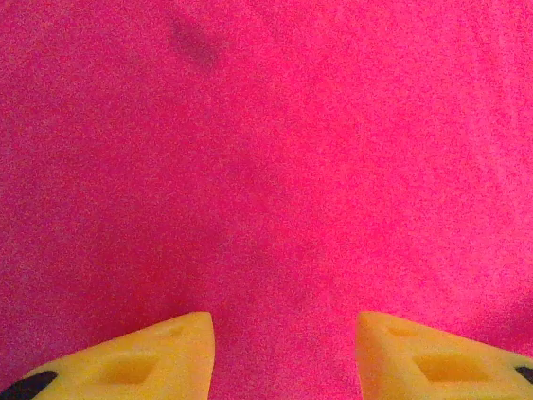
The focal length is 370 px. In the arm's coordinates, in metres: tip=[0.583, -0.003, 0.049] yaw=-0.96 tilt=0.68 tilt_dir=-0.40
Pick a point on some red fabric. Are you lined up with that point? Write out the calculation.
Red fabric: at (281, 149)
Going straight down, the gripper lands at: (253, 309)
Error right in the image ~ 0.009 m
Error up in the image ~ 0.045 m
Image right, in the arm's axes = (cos(yaw), sin(yaw)) = (cos(-0.96), sin(-0.96)) = (0.574, -0.819)
Image up, in the arm's axes = (-sin(yaw), cos(yaw)) = (0.819, 0.574)
Move = error right * image right + error up * image up = 0.009 * (0.574, -0.819) + 0.045 * (0.819, 0.574) = (0.042, 0.018) m
Target = tip + move = (0.583, -0.003) + (0.042, 0.018) = (0.625, 0.015) m
Distance to move = sqrt(0.042**2 + 0.018**2) = 0.046 m
Lined up (within 0.02 m)? 0.046 >= 0.02, so no
